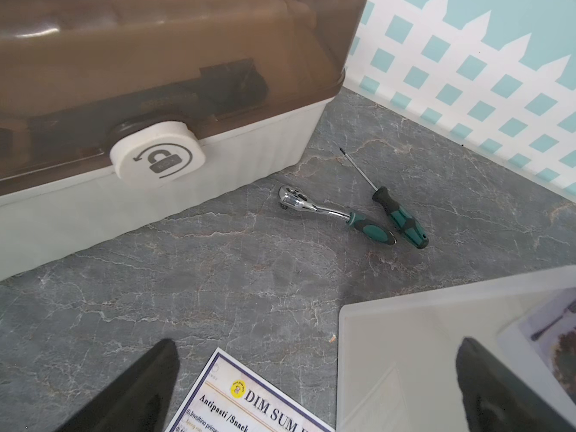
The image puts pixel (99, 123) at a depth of sixteen centimetres.
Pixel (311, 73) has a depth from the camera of twenty-one centimetres.
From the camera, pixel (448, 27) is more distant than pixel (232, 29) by twenty-one centimetres.
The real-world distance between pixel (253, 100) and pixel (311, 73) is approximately five centimetres.
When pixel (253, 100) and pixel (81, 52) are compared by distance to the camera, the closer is pixel (81, 52).
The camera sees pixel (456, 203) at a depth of forty centimetres.
